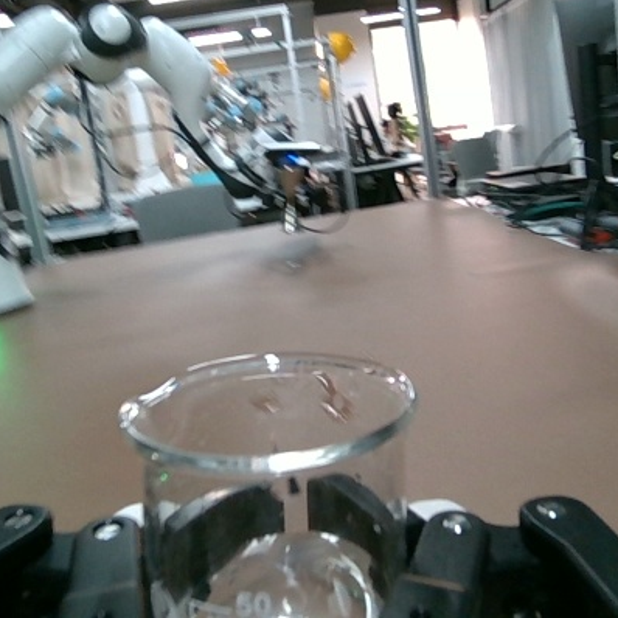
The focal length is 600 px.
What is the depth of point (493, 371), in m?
0.52
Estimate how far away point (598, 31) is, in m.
1.17
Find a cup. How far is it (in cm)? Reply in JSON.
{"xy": [261, 517], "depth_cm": 9.9}
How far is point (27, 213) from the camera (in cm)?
171.5
